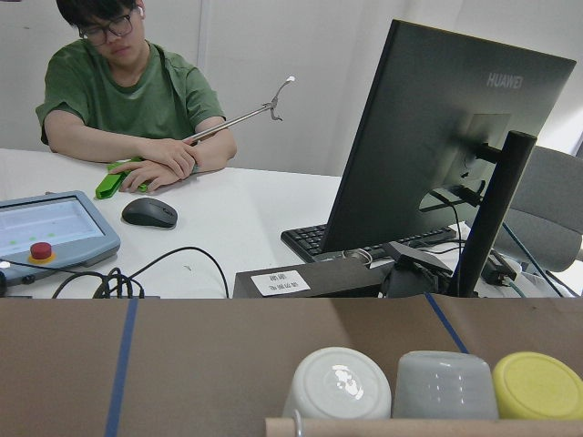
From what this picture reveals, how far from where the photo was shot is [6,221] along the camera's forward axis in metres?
0.71

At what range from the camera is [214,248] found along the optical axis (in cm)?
81.0

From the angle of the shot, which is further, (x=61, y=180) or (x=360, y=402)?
(x=61, y=180)

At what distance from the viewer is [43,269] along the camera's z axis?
0.62m

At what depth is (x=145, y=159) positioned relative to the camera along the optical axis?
3.330 ft

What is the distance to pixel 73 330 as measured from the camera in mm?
442

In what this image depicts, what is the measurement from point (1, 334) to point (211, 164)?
73.6cm

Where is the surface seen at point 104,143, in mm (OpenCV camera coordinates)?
(-452, -177, 1011)

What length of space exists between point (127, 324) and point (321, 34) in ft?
6.92

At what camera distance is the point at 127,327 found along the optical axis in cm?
45.9

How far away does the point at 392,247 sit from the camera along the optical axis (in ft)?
2.62

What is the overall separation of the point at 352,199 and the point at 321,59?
1.92 meters

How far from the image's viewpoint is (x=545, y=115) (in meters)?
0.80

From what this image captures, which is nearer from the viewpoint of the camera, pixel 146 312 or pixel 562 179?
pixel 146 312

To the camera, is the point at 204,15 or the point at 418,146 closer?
the point at 418,146

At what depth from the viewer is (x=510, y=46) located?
1.982 ft

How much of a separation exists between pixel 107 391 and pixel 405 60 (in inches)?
18.36

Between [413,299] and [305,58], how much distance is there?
76.65 inches

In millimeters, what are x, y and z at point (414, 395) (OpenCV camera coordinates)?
(75, 111, 261)

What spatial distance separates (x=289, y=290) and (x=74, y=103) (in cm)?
83.5

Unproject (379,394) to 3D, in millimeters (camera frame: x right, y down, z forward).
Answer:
(49, 100, 237)

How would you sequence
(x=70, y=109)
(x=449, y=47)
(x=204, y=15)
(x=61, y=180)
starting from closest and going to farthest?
(x=449, y=47) → (x=61, y=180) → (x=70, y=109) → (x=204, y=15)

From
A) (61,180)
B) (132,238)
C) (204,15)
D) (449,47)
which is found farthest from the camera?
(204,15)
